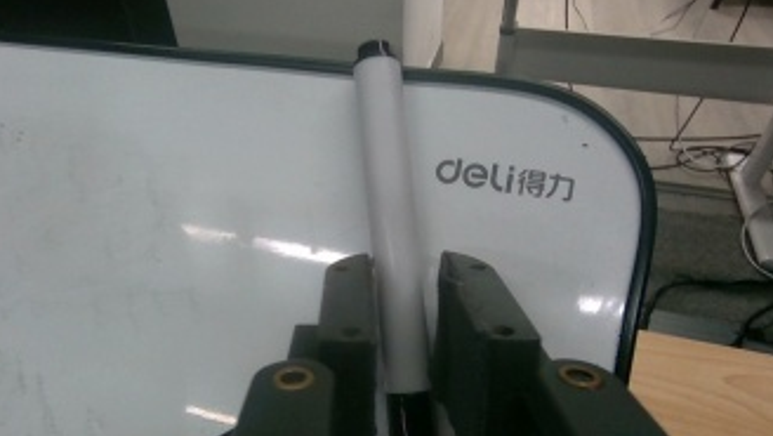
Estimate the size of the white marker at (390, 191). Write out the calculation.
True size ≈ 6.7 cm
Edges: (375, 41), (411, 392)
Size in pixels = sqrt((411 - 375)^2 + (392 - 41)^2) = 353 px
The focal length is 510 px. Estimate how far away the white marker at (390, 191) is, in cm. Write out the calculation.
Depth = focal length * true size / size in pixels = 510 * 6.7 / 353 = 9.7 cm
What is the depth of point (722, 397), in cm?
32.6
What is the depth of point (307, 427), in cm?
6.2
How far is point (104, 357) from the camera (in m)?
0.129
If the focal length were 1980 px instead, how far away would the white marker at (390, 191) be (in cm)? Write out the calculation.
Depth = focal length * true size / size in pixels = 1980 * 6.7 / 353 = 37.6 cm
